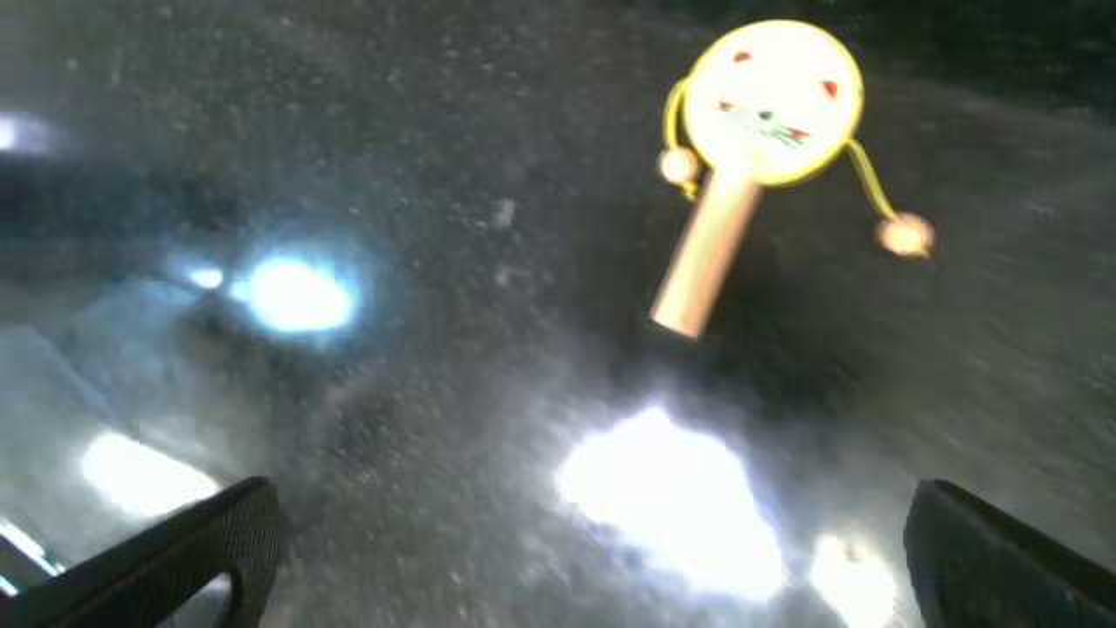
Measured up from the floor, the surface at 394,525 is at 0.0 cm.
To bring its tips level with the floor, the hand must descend 10.3 cm.
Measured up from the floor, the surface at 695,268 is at 1.7 cm.
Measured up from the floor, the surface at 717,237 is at 1.6 cm.
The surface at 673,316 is 1.7 cm above the floor.
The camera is 19.7 cm above the floor.
